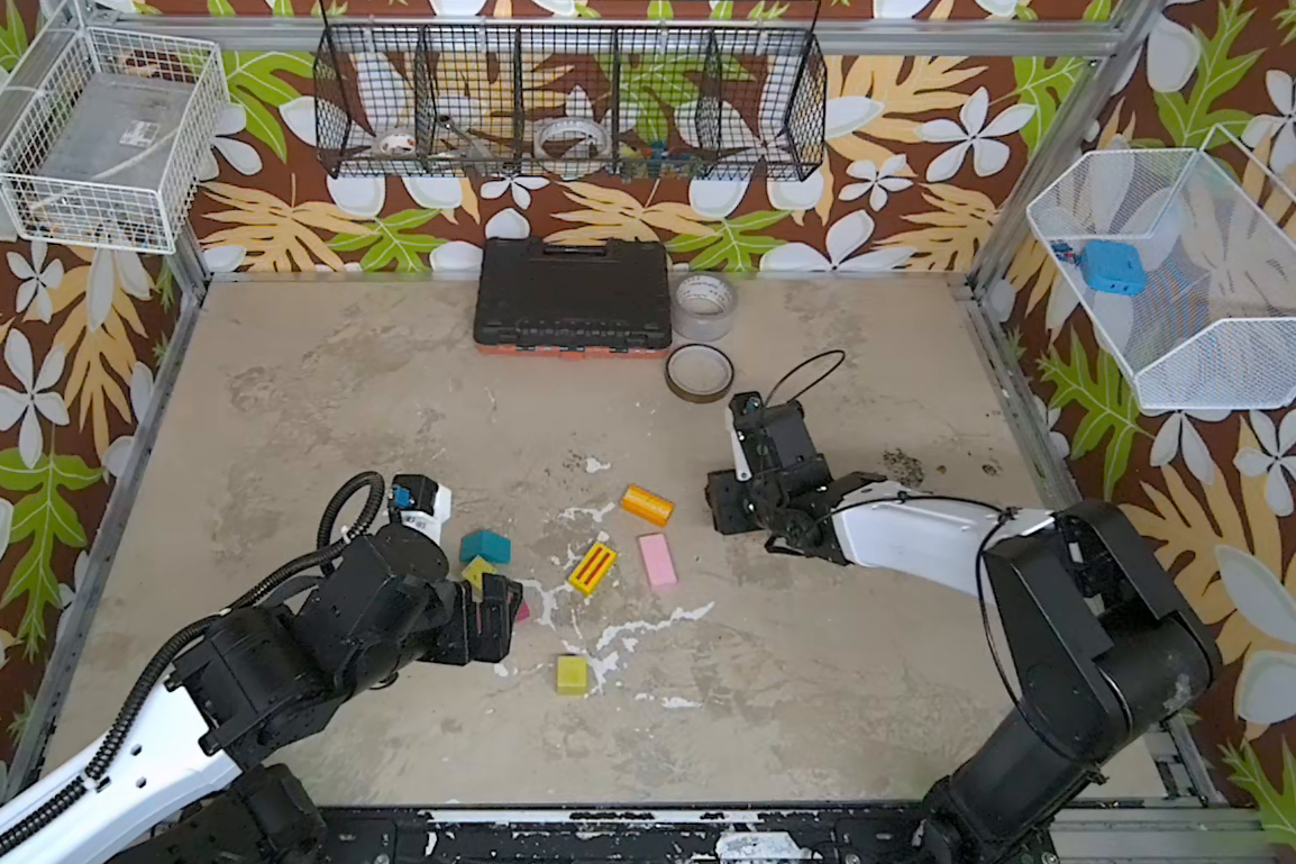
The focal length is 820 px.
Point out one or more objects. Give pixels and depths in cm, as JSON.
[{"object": "yellow green cube", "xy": [573, 678], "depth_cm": 83.5}, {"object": "pink rectangular block", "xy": [660, 571], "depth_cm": 93.5}, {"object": "white tape roll", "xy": [571, 139], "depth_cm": 100.8}, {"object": "clear glass jar", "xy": [704, 306], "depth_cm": 118.3}, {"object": "black plastic tool case", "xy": [534, 299], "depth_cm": 115.2}, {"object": "white mesh basket", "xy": [1212, 288], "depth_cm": 82.8}]
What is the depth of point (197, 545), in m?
0.95
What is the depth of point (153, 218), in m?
0.80
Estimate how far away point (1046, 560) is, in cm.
49.4
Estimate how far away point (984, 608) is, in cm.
49.5
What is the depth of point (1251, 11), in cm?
79.3
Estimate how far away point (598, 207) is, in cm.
116.2
